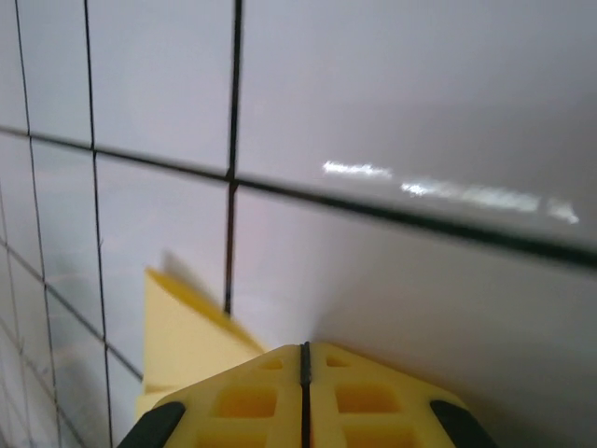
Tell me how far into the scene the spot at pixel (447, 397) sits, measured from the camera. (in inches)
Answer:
2.5 in
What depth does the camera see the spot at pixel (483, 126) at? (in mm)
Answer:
62 mm
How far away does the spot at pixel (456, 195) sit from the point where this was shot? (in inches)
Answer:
2.6 in
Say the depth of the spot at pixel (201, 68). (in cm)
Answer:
10.9 cm
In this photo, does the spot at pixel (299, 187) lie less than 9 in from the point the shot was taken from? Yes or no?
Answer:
Yes
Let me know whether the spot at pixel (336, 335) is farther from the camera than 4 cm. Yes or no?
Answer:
Yes
